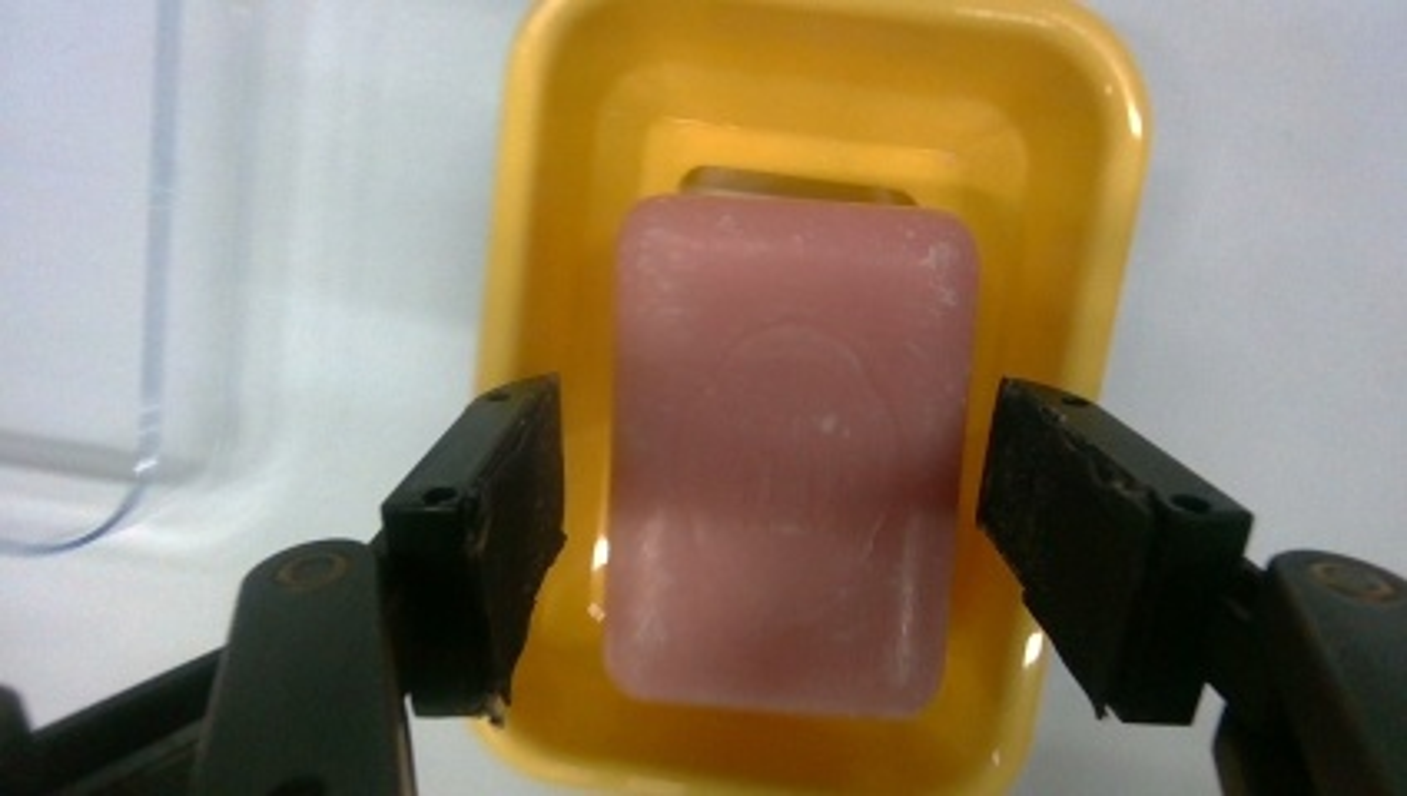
Q: Relative to the camera, where is the pink soap bar? Axes are x right, y down, z forward; units are centimeters.
A: (1.3, -1.3, 9.9)
